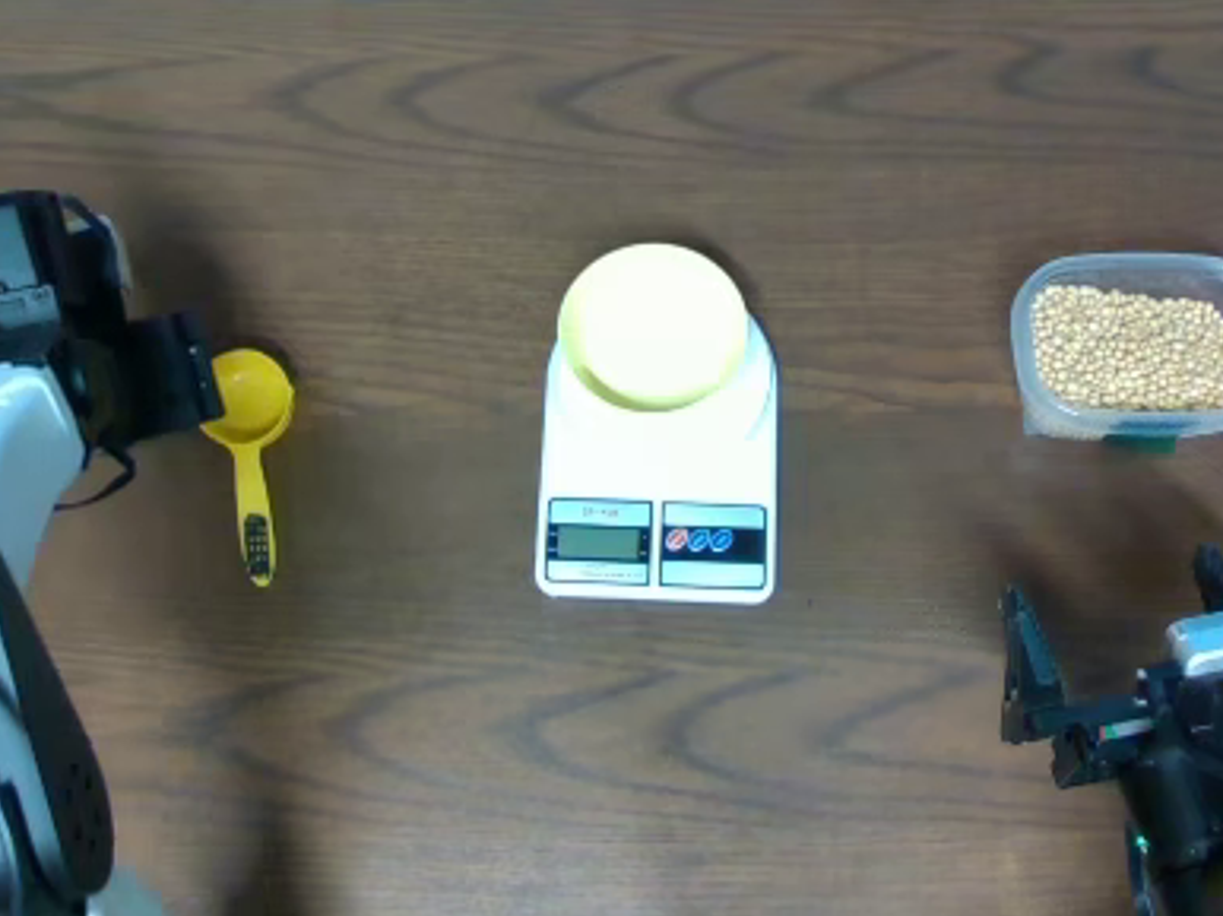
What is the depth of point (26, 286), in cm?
71.1
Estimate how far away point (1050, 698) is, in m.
0.69
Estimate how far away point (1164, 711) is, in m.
0.68
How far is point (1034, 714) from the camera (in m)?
0.69
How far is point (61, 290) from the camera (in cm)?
73.8
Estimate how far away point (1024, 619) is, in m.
0.73
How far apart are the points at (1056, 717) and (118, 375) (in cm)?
51.5
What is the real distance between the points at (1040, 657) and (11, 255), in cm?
54.2
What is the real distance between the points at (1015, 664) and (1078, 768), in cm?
6.7
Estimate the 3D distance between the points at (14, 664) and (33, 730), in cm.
2.3
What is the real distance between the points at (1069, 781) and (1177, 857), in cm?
6.7
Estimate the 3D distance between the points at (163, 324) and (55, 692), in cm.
37.1
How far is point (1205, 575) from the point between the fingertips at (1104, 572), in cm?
5.0
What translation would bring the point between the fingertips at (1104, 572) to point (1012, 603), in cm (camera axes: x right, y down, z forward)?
-4.9, 1.6, -0.5
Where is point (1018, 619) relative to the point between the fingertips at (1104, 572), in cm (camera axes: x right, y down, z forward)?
-5.0, 2.3, -1.9
